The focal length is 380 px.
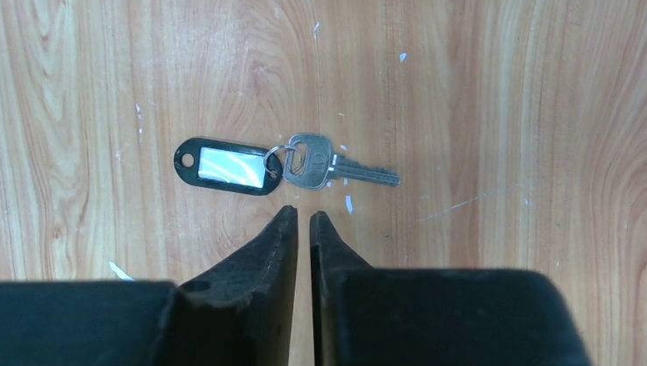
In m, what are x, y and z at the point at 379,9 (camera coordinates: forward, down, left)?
(0.161, -0.076, -0.024)

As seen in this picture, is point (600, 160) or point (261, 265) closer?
point (261, 265)

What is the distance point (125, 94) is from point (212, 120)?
1.58 inches

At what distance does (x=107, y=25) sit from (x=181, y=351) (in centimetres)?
16.5

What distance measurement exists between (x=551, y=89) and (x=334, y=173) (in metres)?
0.10

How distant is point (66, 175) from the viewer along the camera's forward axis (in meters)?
0.17

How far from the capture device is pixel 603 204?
0.18 meters

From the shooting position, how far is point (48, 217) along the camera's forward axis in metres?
0.17

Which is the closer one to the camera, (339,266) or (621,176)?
(339,266)

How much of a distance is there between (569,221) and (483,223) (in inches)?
1.64

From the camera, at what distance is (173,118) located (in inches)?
6.57

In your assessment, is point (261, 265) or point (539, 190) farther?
point (539, 190)

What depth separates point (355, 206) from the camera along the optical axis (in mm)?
176

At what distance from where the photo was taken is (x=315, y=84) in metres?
0.17

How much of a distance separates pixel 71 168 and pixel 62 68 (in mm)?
44

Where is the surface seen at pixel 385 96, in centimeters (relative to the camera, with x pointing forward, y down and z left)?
(16.8, -3.9, -2.8)

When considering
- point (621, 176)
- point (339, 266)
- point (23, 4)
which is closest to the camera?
point (339, 266)

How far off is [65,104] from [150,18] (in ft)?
0.18

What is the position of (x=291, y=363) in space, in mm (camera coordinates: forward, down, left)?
(189, 90, 16)

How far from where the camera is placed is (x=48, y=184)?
0.17 meters

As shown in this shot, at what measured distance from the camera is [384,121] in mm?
170

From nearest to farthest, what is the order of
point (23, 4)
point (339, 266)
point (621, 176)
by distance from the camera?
point (339, 266)
point (23, 4)
point (621, 176)

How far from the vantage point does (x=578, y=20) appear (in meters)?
0.17
